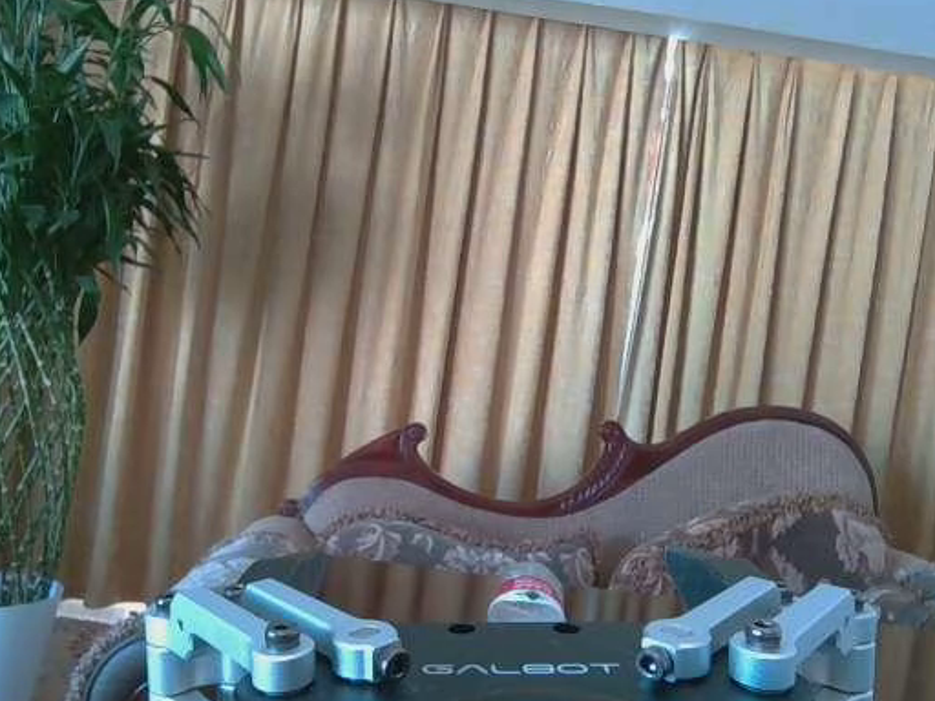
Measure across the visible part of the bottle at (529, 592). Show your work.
Physical span ≈ 5.7 cm
Opposite edges: (497, 592), (561, 592)
Apparent span = 561 - 497 = 64 px
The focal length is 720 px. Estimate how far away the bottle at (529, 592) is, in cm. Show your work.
Depth = focal length · physical span / apparent span = 720 · 5.7 / 64 = 64.1 cm
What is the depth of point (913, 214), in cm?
264.5
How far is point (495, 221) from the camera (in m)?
2.553
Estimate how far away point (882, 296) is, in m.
2.653
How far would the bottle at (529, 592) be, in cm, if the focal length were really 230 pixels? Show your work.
Depth = focal length · physical span / apparent span = 230 · 5.7 / 64 = 20.5 cm
